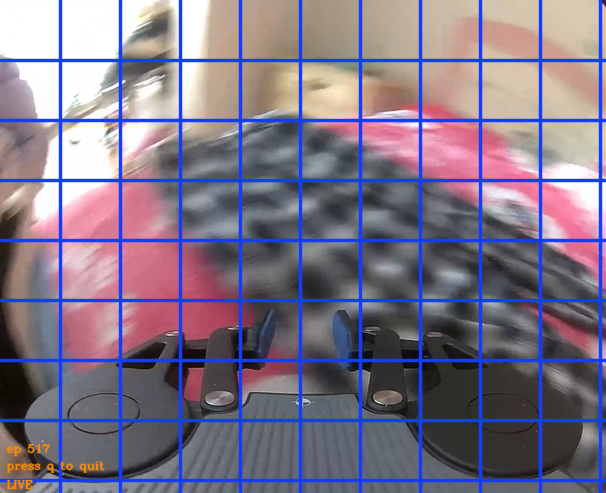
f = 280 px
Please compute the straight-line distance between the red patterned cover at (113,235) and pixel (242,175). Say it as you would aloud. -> seventeen centimetres
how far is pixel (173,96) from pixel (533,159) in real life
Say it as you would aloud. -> one hundred sixty-six centimetres
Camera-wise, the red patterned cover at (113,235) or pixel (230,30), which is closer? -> the red patterned cover at (113,235)
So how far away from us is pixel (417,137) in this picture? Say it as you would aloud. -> sixty-four centimetres
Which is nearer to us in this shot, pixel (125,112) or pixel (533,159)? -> pixel (533,159)
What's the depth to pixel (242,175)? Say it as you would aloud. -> thirty-four centimetres
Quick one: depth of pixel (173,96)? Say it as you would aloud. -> one hundred twenty-five centimetres
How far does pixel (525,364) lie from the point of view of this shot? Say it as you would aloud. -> twenty centimetres
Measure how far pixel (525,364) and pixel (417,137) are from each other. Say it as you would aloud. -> sixty centimetres
